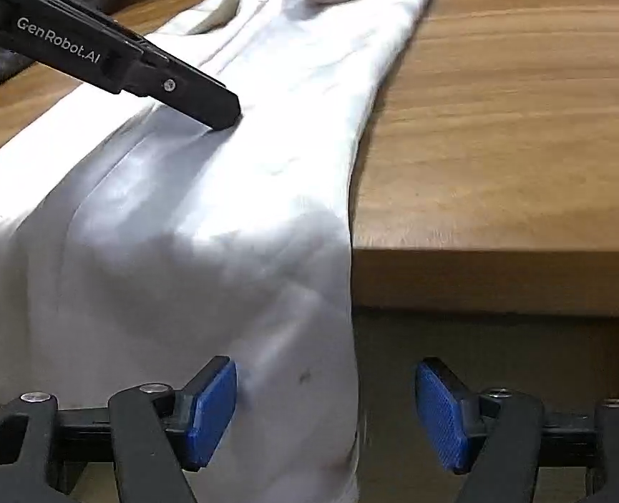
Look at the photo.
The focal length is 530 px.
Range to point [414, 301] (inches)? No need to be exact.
About 6 inches

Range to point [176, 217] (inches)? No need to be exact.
About 7 inches

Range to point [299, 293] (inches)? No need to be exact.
About 6 inches

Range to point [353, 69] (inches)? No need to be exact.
About 9 inches

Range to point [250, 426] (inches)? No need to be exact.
About 6 inches

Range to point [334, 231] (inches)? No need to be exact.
About 6 inches

